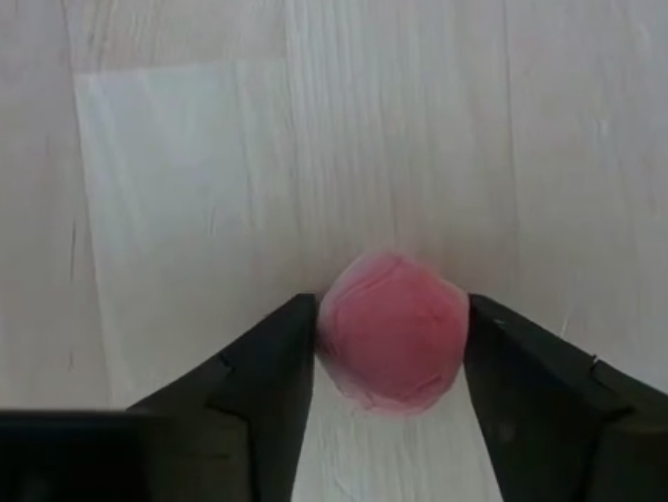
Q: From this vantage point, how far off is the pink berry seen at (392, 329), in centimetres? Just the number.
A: 9.0
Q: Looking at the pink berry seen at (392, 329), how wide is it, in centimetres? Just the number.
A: 2.8
